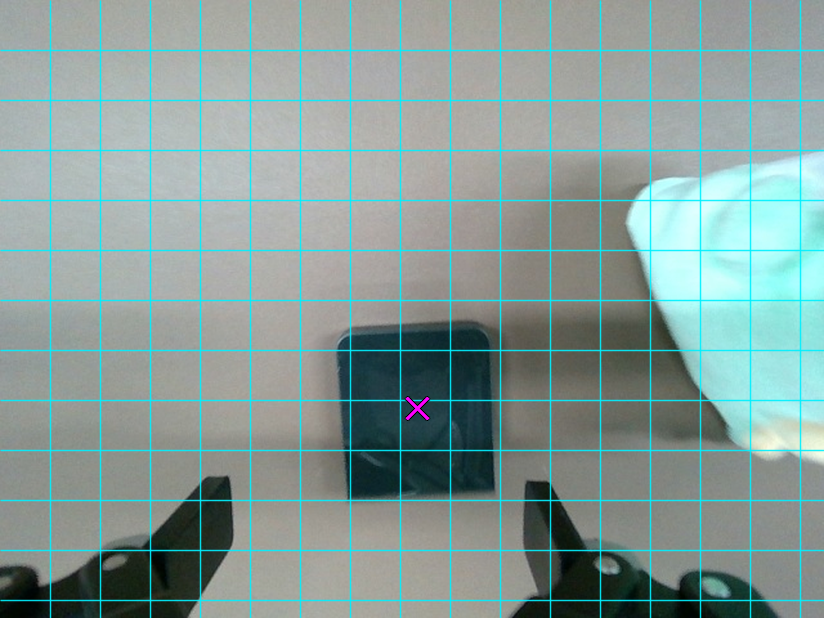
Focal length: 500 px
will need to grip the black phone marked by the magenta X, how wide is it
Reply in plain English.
About 7.3 cm.
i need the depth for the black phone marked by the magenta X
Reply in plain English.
24.0 cm from the camera.
